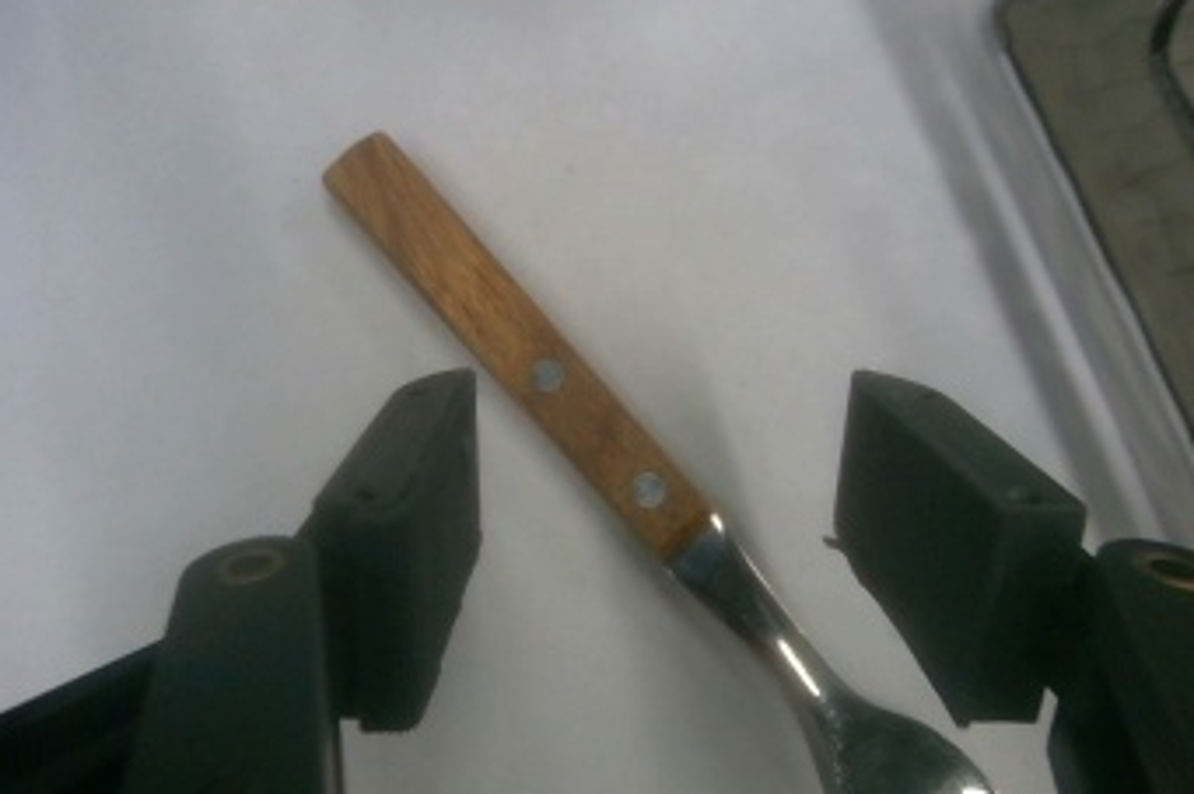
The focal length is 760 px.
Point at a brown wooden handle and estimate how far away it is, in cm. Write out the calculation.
Pixel: (376, 183)
Opposite edges: (348, 150), (689, 541)
Apparent span = sqrt((689 - 348)^2 + (541 - 150)^2) = 519 px
Physical span ≈ 9.7 cm
Distance = focal length * physical span / apparent span = 760 * 9.7 / 519 = 14.2 cm
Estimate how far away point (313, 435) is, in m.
0.14
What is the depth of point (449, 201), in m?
0.16
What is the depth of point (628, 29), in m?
0.16
